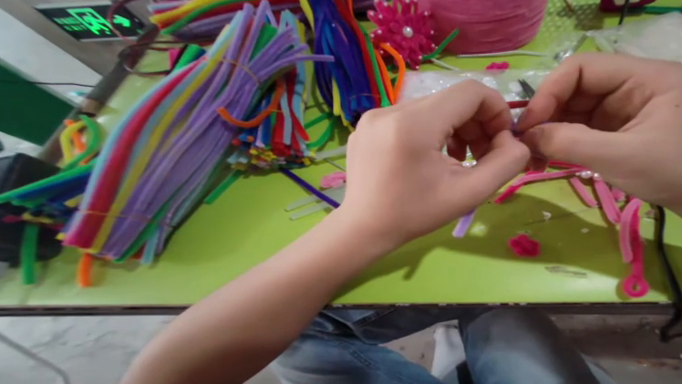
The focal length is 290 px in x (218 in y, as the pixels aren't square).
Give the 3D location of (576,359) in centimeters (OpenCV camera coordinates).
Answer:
(33.5, 32.7, 29.5)

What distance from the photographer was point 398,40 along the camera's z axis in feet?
1.23

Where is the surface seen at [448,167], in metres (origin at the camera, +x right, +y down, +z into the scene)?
(0.051, -0.017, 0.137)

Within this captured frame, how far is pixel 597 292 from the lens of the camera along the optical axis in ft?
0.49

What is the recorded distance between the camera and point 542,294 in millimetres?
164

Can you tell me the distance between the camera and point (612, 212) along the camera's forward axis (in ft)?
0.59

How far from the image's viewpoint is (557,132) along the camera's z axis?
11.2 centimetres

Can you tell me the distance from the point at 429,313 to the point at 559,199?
0.30 meters

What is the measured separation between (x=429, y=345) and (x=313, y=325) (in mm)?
634

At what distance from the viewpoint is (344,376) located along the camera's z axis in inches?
14.17

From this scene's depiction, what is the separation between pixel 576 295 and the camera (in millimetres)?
154

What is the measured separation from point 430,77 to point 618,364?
110.4 cm

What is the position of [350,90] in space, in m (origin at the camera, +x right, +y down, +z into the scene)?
(0.014, -0.130, 0.323)

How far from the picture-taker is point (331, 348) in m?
0.38

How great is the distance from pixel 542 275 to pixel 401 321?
0.27 metres

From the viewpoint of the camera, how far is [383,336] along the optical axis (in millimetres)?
385
